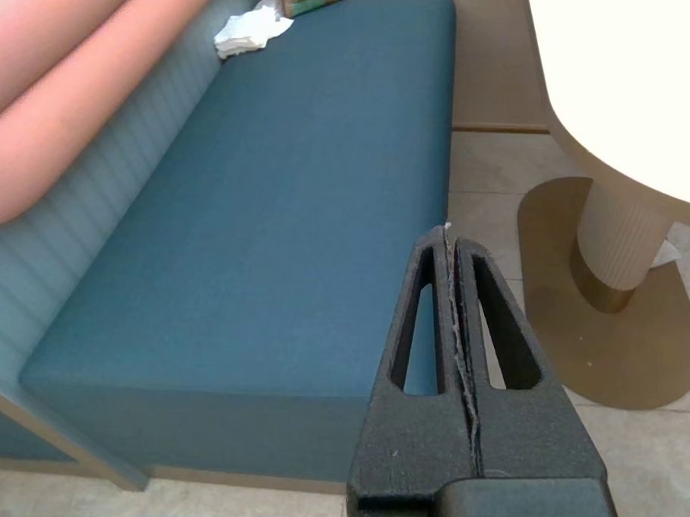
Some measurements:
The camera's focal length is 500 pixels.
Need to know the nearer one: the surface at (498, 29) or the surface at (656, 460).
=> The surface at (656, 460) is in front.
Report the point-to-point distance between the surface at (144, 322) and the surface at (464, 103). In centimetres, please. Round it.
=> They're about 133 centimetres apart.
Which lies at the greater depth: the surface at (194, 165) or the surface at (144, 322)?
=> The surface at (194, 165) is farther.
